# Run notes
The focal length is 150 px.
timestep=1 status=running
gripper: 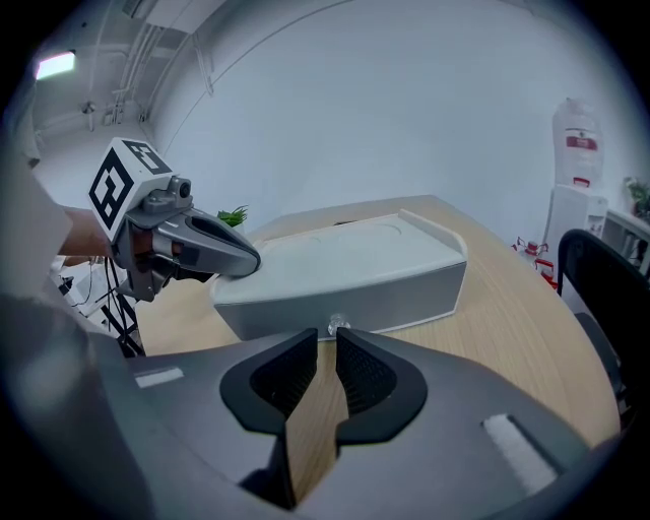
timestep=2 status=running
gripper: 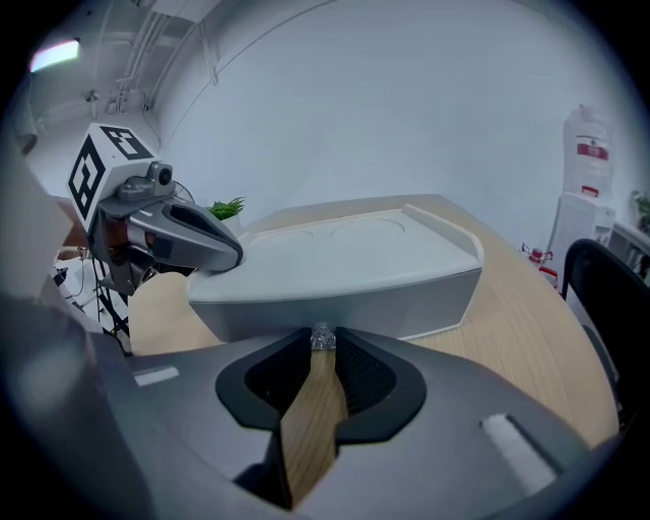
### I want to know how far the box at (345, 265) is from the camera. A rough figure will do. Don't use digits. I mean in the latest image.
one hundred nine millimetres

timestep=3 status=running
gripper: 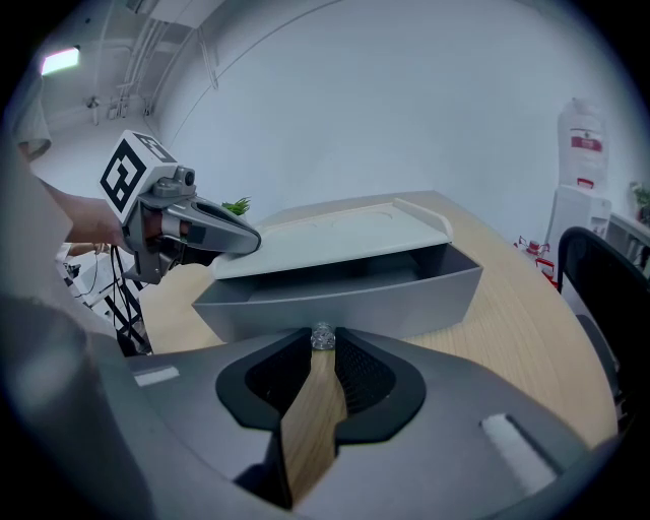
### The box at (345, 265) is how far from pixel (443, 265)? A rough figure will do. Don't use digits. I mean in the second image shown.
sixty-six millimetres

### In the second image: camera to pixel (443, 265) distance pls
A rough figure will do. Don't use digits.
eighty-five millimetres

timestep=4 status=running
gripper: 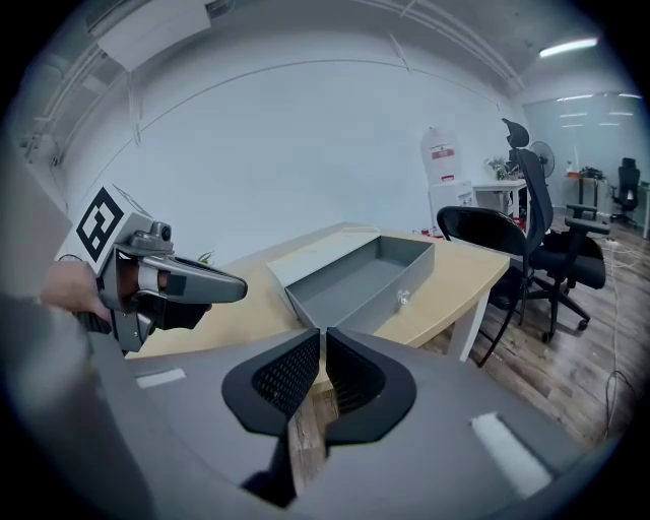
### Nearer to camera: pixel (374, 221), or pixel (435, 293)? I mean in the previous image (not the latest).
pixel (435, 293)

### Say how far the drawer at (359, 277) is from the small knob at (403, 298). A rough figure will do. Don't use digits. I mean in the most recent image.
one hundred twenty-two millimetres

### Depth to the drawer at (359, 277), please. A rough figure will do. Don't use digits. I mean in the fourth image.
three hundred five millimetres

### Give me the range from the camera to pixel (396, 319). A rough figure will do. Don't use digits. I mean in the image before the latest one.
one hundred eleven millimetres

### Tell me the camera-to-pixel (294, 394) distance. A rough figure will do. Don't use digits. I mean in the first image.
seventy-two millimetres

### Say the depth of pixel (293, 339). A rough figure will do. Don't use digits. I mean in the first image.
eighty-four millimetres

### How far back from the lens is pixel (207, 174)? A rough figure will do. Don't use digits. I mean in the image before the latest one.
one thousand two hundred twenty-two millimetres

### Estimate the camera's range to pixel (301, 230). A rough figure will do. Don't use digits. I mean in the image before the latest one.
two hundred eight millimetres

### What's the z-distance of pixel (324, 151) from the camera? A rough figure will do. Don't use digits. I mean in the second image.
seven hundred fifty-four millimetres

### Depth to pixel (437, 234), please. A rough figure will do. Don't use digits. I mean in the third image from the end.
one hundred nineteen millimetres

